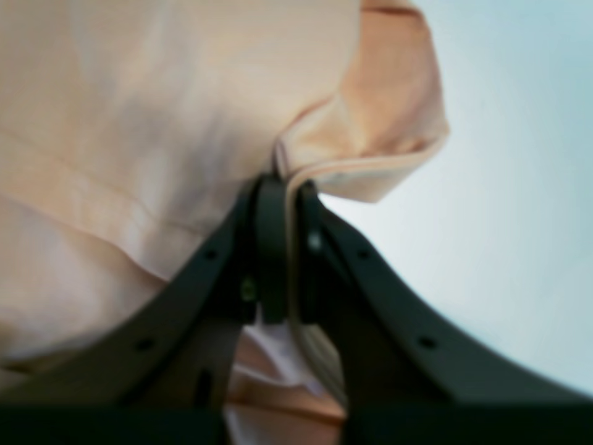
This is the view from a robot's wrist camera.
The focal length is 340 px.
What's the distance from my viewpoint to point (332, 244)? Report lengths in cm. 9.1
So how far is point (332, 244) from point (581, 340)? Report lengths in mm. 202
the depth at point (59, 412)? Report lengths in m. 0.036
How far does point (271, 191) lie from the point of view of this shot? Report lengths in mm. 102
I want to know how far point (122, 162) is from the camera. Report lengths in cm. 13.2
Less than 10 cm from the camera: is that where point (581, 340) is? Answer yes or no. no
